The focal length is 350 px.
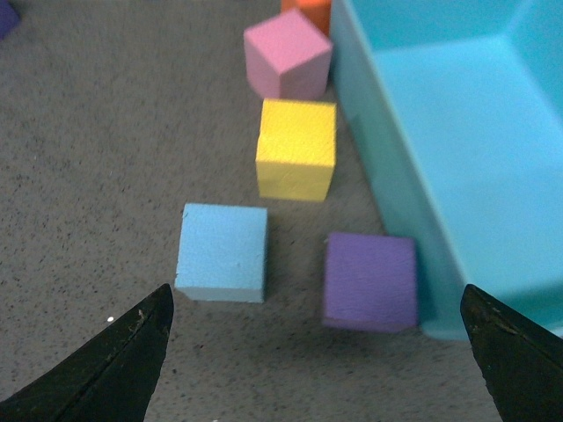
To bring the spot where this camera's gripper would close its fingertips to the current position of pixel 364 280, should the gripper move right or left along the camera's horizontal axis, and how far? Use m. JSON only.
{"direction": "right", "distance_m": 0.045}

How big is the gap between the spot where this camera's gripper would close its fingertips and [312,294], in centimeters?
18.2

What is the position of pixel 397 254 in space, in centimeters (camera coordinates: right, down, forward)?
(7.6, 2.6, 22.9)

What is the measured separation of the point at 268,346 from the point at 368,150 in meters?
0.180

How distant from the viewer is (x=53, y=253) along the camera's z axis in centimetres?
28.6

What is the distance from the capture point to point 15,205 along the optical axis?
30.2cm

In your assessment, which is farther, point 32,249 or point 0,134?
point 0,134

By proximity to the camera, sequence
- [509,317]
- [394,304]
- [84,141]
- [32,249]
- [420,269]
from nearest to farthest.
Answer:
[509,317], [394,304], [420,269], [32,249], [84,141]

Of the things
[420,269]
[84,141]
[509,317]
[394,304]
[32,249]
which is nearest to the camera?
[509,317]

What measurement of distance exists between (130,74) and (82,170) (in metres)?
0.121

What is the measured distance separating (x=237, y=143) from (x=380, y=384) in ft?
0.776

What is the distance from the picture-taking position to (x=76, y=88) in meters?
0.358

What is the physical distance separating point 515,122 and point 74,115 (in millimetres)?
442

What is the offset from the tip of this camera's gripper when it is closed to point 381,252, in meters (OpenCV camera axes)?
(0.057, 0.002, 0.130)

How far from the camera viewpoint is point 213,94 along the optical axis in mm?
358

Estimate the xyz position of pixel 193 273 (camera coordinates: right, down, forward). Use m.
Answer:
(-0.057, 0.038, 0.226)

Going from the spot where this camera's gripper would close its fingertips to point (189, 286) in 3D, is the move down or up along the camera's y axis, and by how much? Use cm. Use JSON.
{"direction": "down", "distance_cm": 2.3}

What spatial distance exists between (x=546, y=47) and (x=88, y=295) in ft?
1.615

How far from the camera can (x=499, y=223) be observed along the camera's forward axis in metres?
0.305

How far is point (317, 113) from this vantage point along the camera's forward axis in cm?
27.0

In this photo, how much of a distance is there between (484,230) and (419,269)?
9.8 centimetres

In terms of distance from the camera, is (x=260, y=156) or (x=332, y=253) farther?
(x=260, y=156)

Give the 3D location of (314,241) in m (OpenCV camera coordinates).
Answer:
(0.027, 0.022, 0.295)

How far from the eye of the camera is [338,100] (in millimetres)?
357

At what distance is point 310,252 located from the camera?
11.45 inches

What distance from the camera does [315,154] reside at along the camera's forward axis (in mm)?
256
